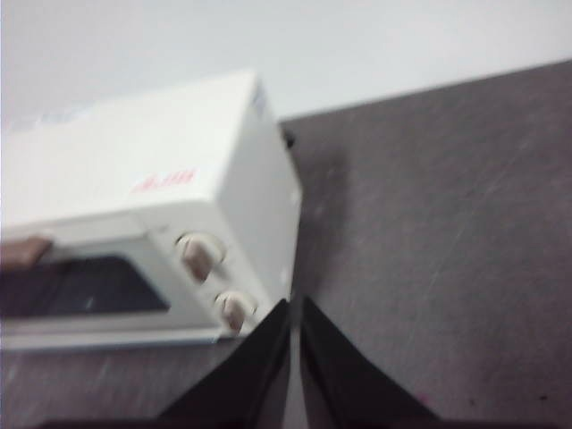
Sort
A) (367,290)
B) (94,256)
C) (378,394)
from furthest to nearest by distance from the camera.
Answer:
(367,290), (94,256), (378,394)

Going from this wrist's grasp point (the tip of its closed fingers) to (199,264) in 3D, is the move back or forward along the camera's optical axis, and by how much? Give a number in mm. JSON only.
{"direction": "forward", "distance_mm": 165}

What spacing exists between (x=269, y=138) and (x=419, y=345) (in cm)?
24.1

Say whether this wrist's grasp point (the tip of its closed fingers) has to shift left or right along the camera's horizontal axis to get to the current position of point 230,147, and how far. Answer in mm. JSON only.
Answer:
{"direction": "left", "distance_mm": 49}

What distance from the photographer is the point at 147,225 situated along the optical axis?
0.946 feet

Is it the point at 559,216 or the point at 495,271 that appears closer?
the point at 495,271

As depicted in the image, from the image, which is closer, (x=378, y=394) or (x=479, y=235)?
(x=378, y=394)

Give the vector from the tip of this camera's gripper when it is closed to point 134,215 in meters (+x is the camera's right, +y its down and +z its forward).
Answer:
(-0.112, -0.028, 0.160)

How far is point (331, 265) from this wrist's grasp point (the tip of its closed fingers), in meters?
0.341

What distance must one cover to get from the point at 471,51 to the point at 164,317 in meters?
0.596

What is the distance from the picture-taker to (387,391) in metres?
0.072

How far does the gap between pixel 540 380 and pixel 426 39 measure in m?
0.511

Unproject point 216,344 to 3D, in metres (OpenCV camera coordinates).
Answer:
(-0.079, 0.137, 0.420)

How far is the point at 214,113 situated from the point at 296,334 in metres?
0.227

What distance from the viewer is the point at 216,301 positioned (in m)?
0.347

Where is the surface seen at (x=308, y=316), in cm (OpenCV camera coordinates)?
(0.4, 2.7, 10.4)

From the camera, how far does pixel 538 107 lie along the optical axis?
1.882ft

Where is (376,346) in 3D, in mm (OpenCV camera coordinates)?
(78, 124, 376)

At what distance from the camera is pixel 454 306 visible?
0.386 m

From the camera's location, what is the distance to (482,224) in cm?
44.8

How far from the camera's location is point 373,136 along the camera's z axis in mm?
630

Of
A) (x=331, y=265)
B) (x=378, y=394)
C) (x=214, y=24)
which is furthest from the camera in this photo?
(x=214, y=24)

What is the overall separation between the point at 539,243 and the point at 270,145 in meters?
0.291

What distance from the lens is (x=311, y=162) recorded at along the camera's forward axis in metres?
0.622

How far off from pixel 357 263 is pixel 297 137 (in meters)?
0.308

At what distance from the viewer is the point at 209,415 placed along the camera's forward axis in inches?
2.60

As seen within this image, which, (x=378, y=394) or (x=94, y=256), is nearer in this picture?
(x=378, y=394)
